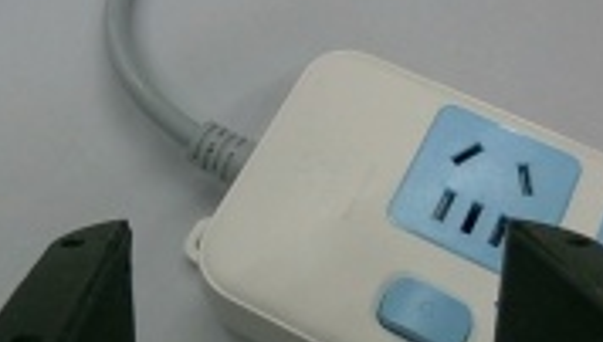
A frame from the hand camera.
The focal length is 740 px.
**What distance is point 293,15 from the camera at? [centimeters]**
~22.7 centimeters

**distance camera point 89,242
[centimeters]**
~9.2 centimeters

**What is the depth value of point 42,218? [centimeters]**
~19.2 centimeters

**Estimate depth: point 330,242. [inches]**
~6.4 inches

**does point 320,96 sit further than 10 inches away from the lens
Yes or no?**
no

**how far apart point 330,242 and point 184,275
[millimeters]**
~44 millimeters

